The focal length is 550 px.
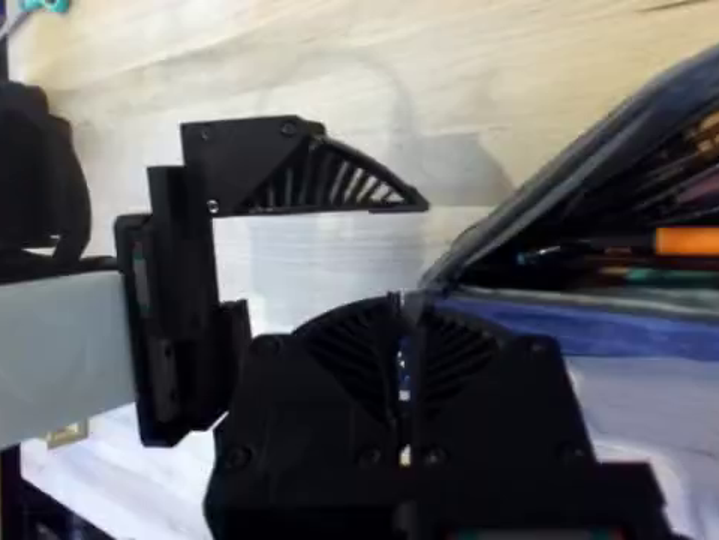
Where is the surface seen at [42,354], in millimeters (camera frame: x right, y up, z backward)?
(-115, -31, -208)

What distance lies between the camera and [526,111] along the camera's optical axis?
0.982ft

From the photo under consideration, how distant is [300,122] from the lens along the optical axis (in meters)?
0.220

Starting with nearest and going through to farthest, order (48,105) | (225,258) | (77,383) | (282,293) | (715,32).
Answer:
1. (77,383)
2. (715,32)
3. (282,293)
4. (225,258)
5. (48,105)

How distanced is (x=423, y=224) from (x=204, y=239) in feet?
0.499

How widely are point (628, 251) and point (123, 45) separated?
53.4cm

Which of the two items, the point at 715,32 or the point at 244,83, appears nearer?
the point at 715,32

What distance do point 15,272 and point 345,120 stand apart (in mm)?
225

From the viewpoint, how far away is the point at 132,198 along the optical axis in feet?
1.863

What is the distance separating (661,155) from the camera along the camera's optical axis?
0.227 m

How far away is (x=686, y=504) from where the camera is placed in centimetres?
25.7

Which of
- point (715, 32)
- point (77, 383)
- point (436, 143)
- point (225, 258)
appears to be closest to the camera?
point (77, 383)

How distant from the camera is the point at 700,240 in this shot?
0.692 ft

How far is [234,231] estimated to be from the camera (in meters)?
0.468

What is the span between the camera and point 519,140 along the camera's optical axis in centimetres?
30.3

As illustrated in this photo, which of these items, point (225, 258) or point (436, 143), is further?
point (225, 258)

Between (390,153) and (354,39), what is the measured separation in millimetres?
86

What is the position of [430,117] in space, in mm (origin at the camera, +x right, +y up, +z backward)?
(45, 95, -340)

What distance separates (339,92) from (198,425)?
0.802 feet

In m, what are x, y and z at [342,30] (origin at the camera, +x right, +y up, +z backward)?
(-0.012, 0.167, -0.382)

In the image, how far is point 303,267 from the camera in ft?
1.375

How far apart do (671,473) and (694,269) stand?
0.111 m
